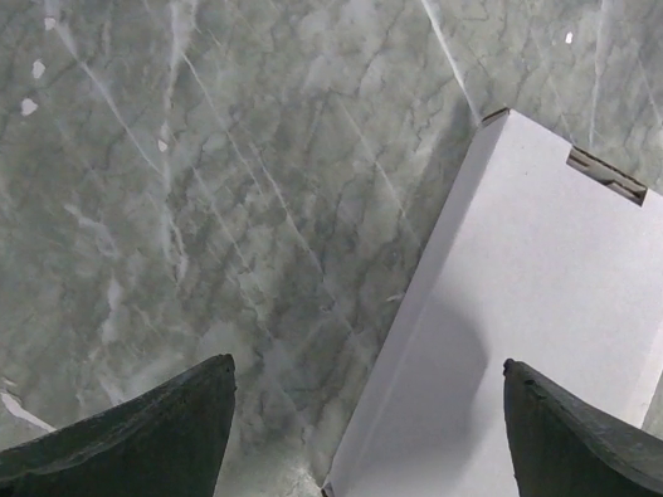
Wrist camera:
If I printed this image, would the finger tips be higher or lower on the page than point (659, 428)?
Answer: higher
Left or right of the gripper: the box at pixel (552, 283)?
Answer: right
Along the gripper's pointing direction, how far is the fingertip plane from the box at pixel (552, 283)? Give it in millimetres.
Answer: 31mm
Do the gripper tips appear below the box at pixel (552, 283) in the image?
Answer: yes
